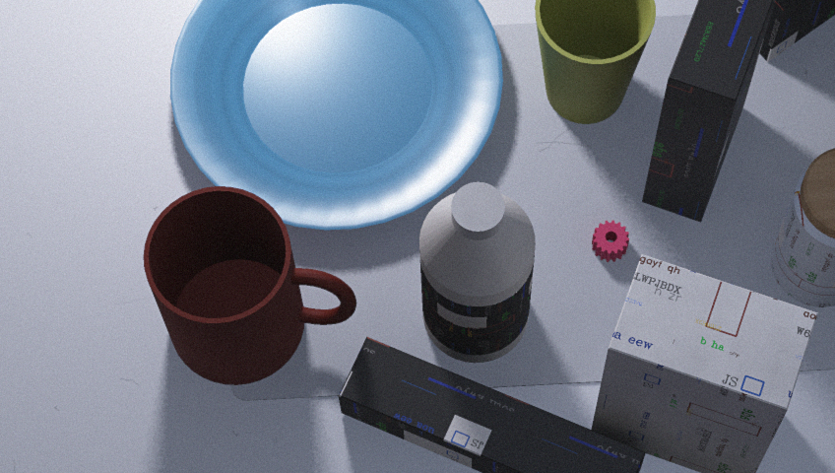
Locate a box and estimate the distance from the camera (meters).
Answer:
(700,370), 1.081 meters

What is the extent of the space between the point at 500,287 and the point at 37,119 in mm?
368

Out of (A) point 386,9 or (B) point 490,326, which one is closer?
(B) point 490,326

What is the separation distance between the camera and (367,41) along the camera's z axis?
1.339 meters

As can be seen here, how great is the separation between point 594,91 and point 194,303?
0.942 ft

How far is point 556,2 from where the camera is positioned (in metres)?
1.264

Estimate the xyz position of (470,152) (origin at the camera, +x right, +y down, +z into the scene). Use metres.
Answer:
(0.034, -0.055, 1.291)

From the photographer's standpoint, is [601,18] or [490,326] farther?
[601,18]

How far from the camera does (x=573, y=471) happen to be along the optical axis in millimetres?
1190

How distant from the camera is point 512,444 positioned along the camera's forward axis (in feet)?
3.927

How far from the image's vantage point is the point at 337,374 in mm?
1254

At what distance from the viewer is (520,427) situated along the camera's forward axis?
1201 millimetres

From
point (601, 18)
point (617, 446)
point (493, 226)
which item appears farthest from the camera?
point (601, 18)

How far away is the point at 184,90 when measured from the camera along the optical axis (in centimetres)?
131.3

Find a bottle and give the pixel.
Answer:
(477,273)

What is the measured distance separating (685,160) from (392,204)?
0.193m

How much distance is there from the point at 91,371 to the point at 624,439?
33.8 cm

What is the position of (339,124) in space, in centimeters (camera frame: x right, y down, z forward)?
(-5.2, -7.4, 131.6)

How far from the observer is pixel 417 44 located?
1.338 meters
